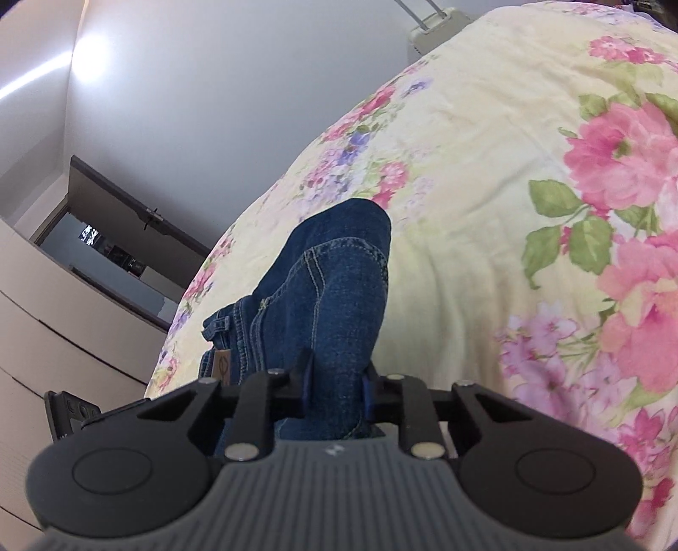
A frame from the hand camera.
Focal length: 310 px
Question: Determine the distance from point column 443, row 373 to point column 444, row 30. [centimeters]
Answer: 182.1 centimeters

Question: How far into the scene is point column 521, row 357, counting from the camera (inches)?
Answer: 7.7 inches

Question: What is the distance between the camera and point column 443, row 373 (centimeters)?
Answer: 23.9 centimeters

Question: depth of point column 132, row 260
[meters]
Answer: 4.448 meters

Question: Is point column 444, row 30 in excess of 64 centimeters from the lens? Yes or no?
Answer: yes

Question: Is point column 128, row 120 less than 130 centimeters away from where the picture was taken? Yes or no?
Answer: no

